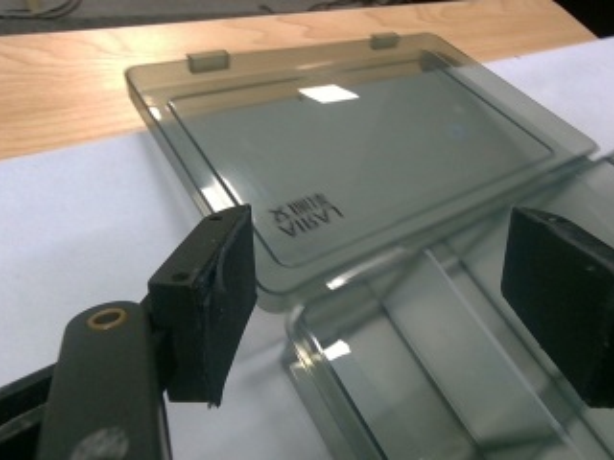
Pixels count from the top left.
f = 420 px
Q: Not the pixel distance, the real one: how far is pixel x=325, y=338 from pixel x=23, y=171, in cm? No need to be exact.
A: 13 cm
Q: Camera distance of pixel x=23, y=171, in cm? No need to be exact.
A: 17 cm
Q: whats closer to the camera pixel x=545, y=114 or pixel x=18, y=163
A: Pixel x=18, y=163
